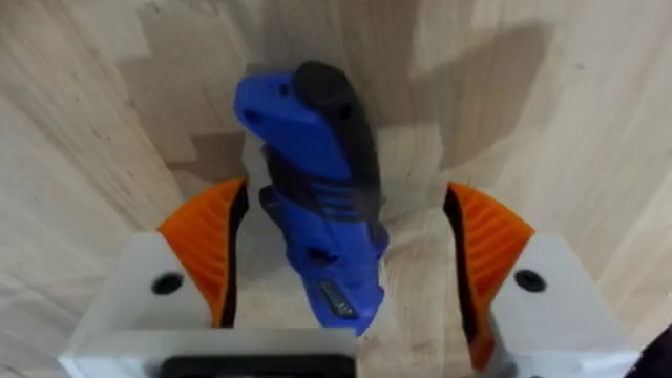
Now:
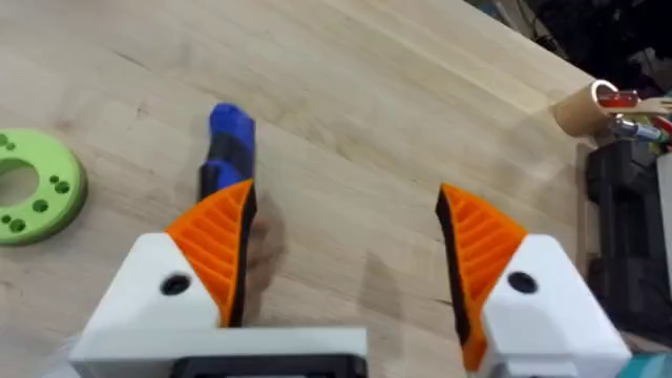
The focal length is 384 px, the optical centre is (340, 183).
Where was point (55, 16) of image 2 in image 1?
out of view
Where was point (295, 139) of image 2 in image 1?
hidden
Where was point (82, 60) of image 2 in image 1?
out of view
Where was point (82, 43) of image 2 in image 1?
out of view
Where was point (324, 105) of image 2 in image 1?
hidden
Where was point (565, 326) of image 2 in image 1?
on the gripper
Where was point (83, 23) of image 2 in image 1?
out of view
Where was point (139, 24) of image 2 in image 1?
out of view
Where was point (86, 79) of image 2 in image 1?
out of view
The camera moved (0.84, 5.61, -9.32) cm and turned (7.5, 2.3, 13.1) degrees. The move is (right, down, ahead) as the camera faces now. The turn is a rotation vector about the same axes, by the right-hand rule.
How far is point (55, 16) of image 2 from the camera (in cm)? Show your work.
In image 1: out of view, so can't triangulate
Estimated depth ≈ 20.5 cm
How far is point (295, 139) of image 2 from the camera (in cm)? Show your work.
In image 1: hidden, so can't triangulate
Estimated depth ≈ 28.6 cm
